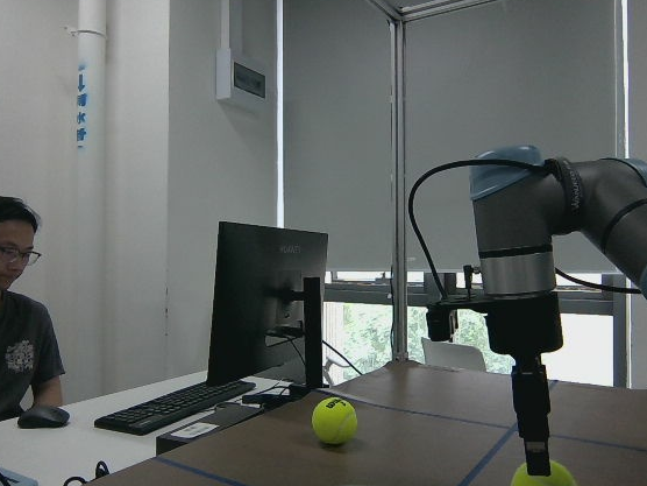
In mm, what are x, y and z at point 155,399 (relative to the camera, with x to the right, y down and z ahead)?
(-426, 395, 1379)

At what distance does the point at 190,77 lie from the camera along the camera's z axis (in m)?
2.519

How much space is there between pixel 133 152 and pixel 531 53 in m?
1.877

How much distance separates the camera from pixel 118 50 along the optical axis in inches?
99.98

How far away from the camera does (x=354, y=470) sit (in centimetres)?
71.5

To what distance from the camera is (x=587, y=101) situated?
2.350 m

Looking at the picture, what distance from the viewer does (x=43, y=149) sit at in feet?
8.143

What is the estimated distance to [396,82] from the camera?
1438 millimetres

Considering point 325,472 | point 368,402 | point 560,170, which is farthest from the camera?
point 368,402

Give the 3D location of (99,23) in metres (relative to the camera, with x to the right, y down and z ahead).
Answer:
(-1.027, -1.004, 2.509)

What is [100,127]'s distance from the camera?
2.510 meters

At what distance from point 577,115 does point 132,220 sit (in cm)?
204.8

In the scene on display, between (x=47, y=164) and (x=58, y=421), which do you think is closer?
(x=58, y=421)

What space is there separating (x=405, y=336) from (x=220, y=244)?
610 millimetres

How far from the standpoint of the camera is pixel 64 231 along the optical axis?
8.295ft

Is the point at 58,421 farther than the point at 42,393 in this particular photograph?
No

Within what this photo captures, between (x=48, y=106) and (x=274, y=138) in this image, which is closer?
(x=48, y=106)

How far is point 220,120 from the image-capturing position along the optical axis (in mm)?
2693

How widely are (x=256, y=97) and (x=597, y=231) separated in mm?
2554

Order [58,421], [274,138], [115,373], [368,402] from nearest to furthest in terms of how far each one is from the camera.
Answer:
[368,402] → [58,421] → [115,373] → [274,138]

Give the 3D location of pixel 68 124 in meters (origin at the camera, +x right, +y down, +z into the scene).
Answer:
(-1.200, -0.559, 2.576)

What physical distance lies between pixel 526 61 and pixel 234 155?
1477 mm

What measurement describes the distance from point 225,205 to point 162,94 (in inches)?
23.39
